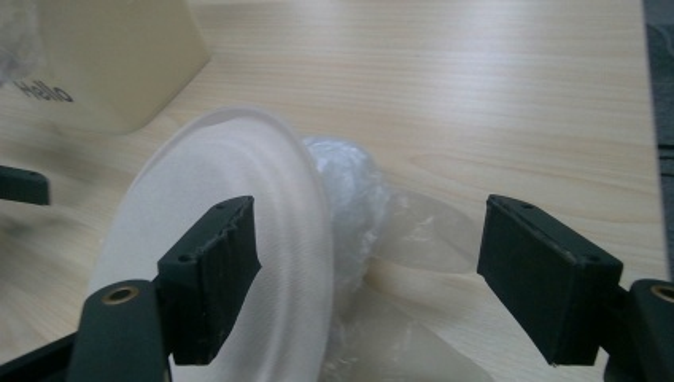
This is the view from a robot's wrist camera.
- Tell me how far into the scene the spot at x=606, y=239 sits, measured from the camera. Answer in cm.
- 17.2 centimetres
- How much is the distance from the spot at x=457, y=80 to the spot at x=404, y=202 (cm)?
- 12.5 centimetres
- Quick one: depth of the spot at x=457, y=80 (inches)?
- 10.7 inches
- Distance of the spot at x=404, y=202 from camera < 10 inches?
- Yes
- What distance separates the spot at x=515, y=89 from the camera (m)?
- 0.251 metres
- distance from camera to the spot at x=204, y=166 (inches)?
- 6.2 inches
